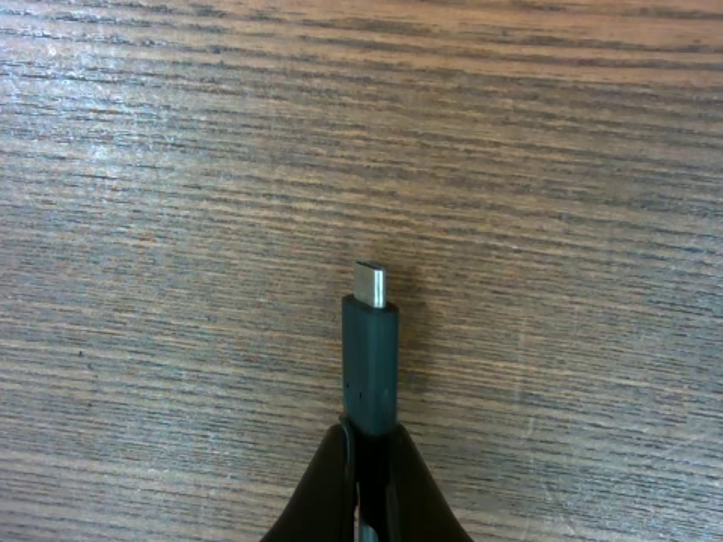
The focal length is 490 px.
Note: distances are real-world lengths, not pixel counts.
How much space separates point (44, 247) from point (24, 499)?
0.057 m

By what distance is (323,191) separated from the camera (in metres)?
0.088

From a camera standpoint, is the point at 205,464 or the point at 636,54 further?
the point at 205,464

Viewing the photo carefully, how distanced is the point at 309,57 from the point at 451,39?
0.079ft

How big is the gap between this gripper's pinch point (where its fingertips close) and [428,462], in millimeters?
13

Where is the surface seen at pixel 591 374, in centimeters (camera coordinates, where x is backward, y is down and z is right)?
(-9.1, 1.9, 4.3)

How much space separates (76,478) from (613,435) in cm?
11.1

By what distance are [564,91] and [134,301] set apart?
0.285 ft

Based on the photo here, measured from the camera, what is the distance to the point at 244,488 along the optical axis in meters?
0.102

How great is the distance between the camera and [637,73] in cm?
7.9

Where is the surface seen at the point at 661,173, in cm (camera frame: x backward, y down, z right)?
(-8.2, -1.7, 5.2)

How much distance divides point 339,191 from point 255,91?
0.074ft

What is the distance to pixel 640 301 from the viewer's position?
0.286 feet

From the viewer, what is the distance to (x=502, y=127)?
0.083 m

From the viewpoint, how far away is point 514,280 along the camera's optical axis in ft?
0.289

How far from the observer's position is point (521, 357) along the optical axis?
0.091 meters

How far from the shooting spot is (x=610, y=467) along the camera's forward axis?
0.094m

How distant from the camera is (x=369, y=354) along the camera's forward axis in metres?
0.084

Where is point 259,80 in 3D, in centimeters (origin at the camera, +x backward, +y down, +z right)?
(-8.4, -3.3, -1.8)

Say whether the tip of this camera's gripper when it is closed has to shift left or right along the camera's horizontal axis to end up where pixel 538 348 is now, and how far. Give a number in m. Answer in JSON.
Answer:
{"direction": "right", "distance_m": 0.032}

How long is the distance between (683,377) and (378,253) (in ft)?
0.202

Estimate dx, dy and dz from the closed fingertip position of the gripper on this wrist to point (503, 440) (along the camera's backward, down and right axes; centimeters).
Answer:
(0.0, -0.1, 2.6)
